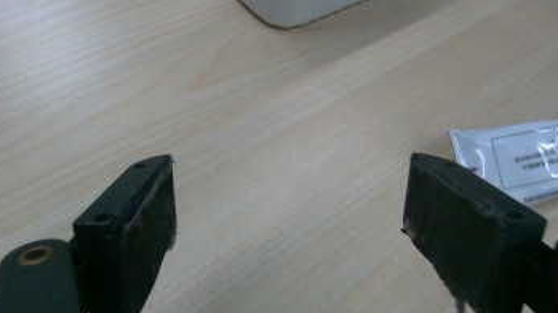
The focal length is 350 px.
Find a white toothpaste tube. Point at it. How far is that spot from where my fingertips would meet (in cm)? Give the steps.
Where the fingertips would meet: at (293, 173), depth: about 11.4 cm
White toothpaste tube: at (538, 158), depth: about 16.2 cm
Ahead = object depth - fingertip depth = 16.2 - 11.4 = 4.8 cm
Right of the fingertips: about 11.9 cm
Down from the fingertips: about -0.3 cm
Straight-line distance = sqrt(ahead^2 + right^2 + down^2) = sqrt(4.8^2 + 11.9^2 + (-0.3)^2) = 12.8 cm
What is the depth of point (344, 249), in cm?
15.3
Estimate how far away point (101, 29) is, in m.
0.221
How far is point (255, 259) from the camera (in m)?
0.148
